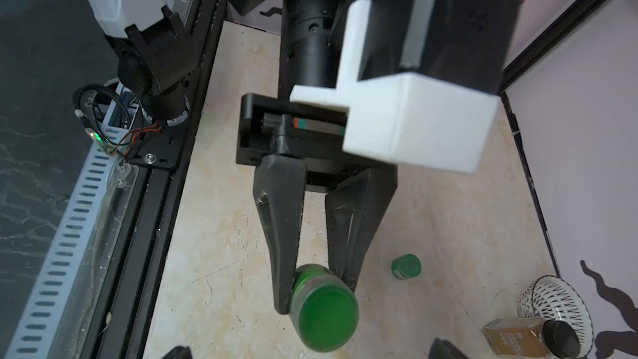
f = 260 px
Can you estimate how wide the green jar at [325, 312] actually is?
I'd say 3.5 centimetres.

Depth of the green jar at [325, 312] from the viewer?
It's about 12.7 centimetres away.

